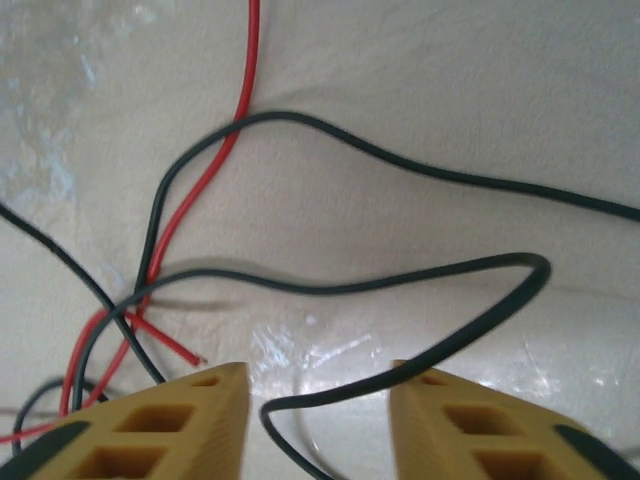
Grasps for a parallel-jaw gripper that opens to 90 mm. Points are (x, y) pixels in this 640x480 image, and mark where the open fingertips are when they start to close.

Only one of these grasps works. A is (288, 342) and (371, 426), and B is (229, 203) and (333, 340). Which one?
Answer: A

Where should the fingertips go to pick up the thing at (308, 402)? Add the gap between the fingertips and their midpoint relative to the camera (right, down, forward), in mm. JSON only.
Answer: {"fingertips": [[299, 351], [354, 419]], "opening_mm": 27, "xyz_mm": [3, 47, 125]}

